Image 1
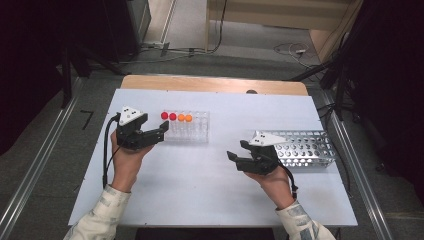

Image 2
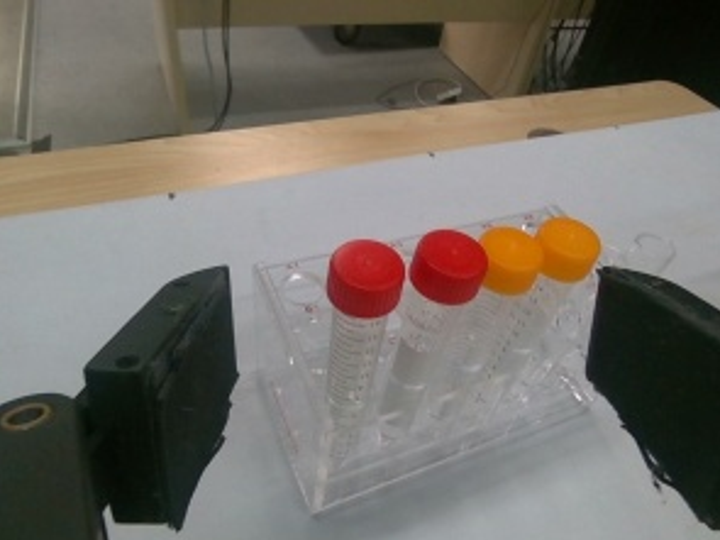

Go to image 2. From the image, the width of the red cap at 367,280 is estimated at 0.02 meters.
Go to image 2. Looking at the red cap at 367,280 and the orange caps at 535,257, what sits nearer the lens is the red cap.
